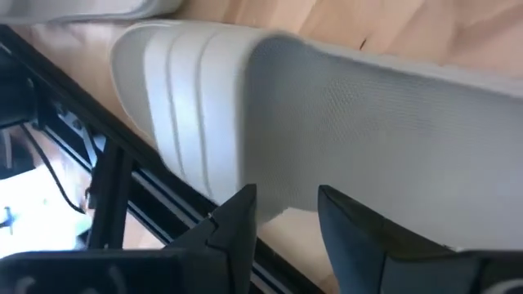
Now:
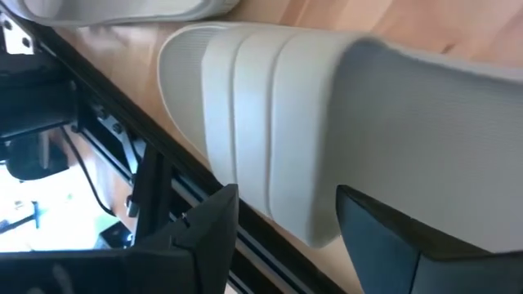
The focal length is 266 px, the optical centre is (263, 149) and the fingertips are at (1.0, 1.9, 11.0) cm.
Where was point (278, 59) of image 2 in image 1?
[203, 56]
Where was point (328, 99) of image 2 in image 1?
[244, 93]
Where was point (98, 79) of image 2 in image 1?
[57, 76]
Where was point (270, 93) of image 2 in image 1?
[199, 86]
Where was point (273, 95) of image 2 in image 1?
[201, 88]
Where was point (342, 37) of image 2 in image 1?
[255, 33]
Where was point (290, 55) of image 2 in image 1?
[212, 52]
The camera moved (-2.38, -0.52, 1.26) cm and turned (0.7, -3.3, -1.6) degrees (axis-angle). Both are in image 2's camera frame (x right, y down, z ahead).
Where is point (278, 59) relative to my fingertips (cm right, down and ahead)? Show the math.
In image 1: (203, 56)
Lens distortion: small
With the camera's turn undone = (203, 56) rotated by (-0.7, 3.3, 1.6) degrees = (222, 59)
Parallax in x = 222 - 278 = -56 px
Pixels from centre = 222 - 263 = -41 px
Depth = (focal length * move right - pixels from centre * move ahead) / parallax = (266 * (-2.38) - (-41) * 1.26) / (-56) = (-633.08 - (-51.66)) / (-56) = -581.42 / (-56) = 10.4 cm
Right of the camera = (x - centre x) * depth / focal length = (278 - 263) * 10.4 / 266 = 0.6 cm
Down from the camera = (y - centre y) * depth / focal length = (59 - 149) * 10.4 / 266 = -3.5 cm
From the fingertips = (right, down, depth) - fingertips = (0.6, -3.5, 10.4) - (1.0, 1.9, 11.0) = (-0.4, -5.4, -0.6) cm
Would the fingertips close on that exact spot? no
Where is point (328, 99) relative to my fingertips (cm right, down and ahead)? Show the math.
In image 1: (244, 93)
Lens distortion: small
With the camera's turn undone = (244, 93) rotated by (-0.7, 3.3, 1.6) degrees = (261, 96)
Parallax in x = 261 - 328 = -67 px
Pixels from centre = 261 - 263 = -2 px
Depth = (focal length * move right - pixels from centre * move ahead) / parallax = (266 * (-2.38) - (-2) * 1.26) / (-67) = (-633.08 - (-2.52)) / (-67) = -630.56 / (-67) = 9.4 cm
Right of the camera = (x - centre x) * depth / focal length = (328 - 263) * 9.4 / 266 = 2.3 cm
Down from the camera = (y - centre y) * depth / focal length = (99 - 149) * 9.4 / 266 = -1.8 cm
From the fingertips = (right, down, depth) - fingertips = (2.3, -1.8, 9.4) - (1.0, 1.9, 11.0) = (1.3, -3.7, -1.6) cm
Would the fingertips close on that exact spot? no
